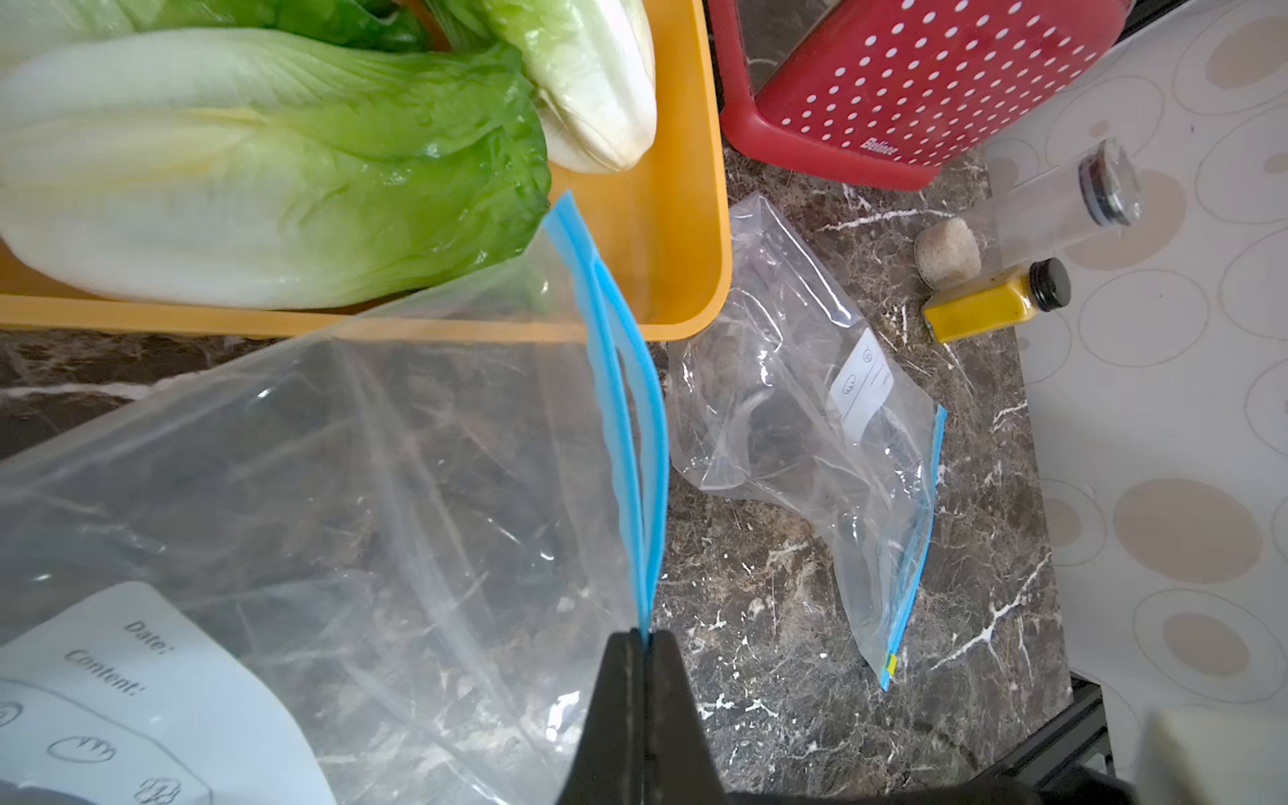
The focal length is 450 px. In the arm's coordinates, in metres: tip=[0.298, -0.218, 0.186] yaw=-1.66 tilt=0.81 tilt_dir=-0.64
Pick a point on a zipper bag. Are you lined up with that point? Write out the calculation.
Zipper bag: at (349, 488)
Spot straight below the gripper: (486, 559)
Error right in the picture ≈ -0.066 m
Error up in the picture ≈ 0.035 m
Picture right, in the arm's axes = (cos(yaw), sin(yaw)) = (cos(-1.66), sin(-1.66)) = (-0.089, -0.996)
Picture up, in the arm's axes = (-sin(yaw), cos(yaw)) = (0.996, -0.089)
Move = error right × picture right + error up × picture up = -0.066 × (-0.089, -0.996) + 0.035 × (0.996, -0.089) = (0.041, 0.063) m
Target = tip + move = (0.298, -0.218) + (0.041, 0.063) = (0.339, -0.155) m
Distance to move = √(0.041² + 0.063²) = 0.075 m
Lined up (within 0.02 m)? 0.075 ≥ 0.02, so no
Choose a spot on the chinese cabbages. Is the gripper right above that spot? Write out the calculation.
Chinese cabbages: at (279, 175)
Spot straight below the gripper: (486, 559)
Error right in the picture ≈ -0.090 m
Error up in the picture ≈ 0.129 m
Picture right, in the arm's axes = (cos(yaw), sin(yaw)) = (cos(-1.66), sin(-1.66)) = (-0.089, -0.996)
Picture up, in the arm's axes = (-sin(yaw), cos(yaw)) = (0.996, -0.089)
Move = error right × picture right + error up × picture up = -0.090 × (-0.089, -0.996) + 0.129 × (0.996, -0.089) = (0.136, 0.078) m
Target = tip + move = (0.298, -0.218) + (0.136, 0.078) = (0.434, -0.140) m
Distance to move = √(0.136² + 0.078²) = 0.157 m
Lined up (within 0.02 m)? 0.157 ≥ 0.02, so no
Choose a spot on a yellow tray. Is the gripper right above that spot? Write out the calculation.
Yellow tray: at (685, 209)
Spot straight below the gripper: (486, 559)
Error right in the picture ≈ 0.103 m
Error up in the picture ≈ 0.200 m
Picture right, in the arm's axes = (cos(yaw), sin(yaw)) = (cos(-1.66), sin(-1.66)) = (-0.089, -0.996)
Picture up, in the arm's axes = (-sin(yaw), cos(yaw)) = (0.996, -0.089)
Move = error right × picture right + error up × picture up = 0.103 × (-0.089, -0.996) + 0.200 × (0.996, -0.089) = (0.190, -0.120) m
Target = tip + move = (0.298, -0.218) + (0.190, -0.120) = (0.488, -0.338) m
Distance to move = √(0.190² + (-0.120)²) = 0.225 m
Lined up (within 0.02 m)? 0.225 ≥ 0.02, so no
